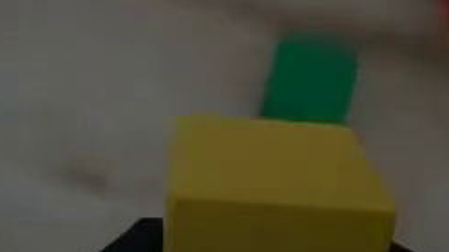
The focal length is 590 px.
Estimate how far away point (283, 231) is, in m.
0.078
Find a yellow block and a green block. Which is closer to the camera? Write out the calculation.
Yellow block: pixel (277, 222), depth ≈ 7.7 cm
Green block: pixel (314, 67), depth ≈ 22.1 cm
Comparison: 7.7 < 22.1
Answer: yellow block
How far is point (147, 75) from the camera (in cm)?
24.4
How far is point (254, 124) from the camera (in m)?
0.103
